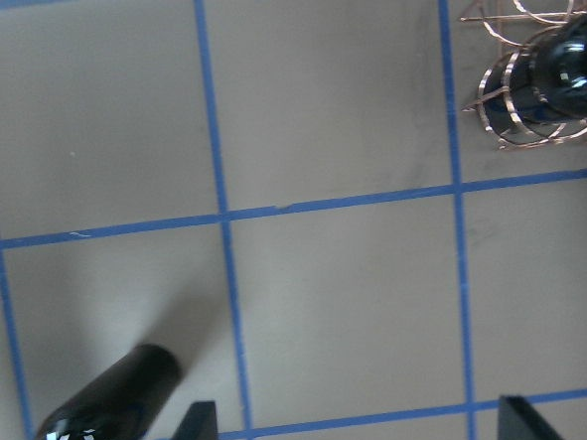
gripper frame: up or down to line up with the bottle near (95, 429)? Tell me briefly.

It's down.

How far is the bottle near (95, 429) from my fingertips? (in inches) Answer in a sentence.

The Euclidean distance from the gripper fingertips to the bottle near (95, 429) is 10.3 inches.

